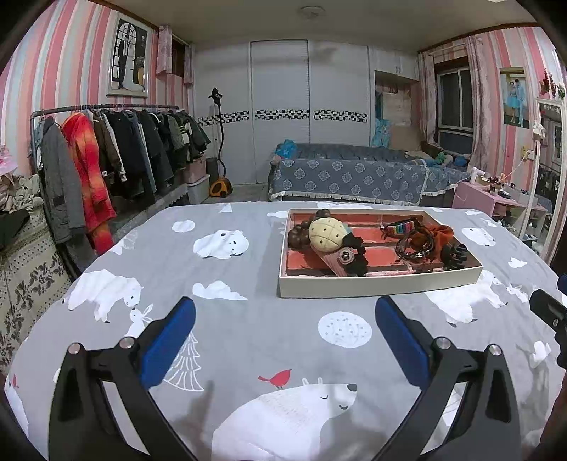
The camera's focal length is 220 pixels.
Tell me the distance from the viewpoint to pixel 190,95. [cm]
about 291.5 centimeters

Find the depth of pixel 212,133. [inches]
about 128.4 inches

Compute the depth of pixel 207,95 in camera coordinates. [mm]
about 2959 millimeters

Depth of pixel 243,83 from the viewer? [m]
about 2.893 meters

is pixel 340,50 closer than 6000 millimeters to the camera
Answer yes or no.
yes

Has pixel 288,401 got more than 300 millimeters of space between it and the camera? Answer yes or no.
no

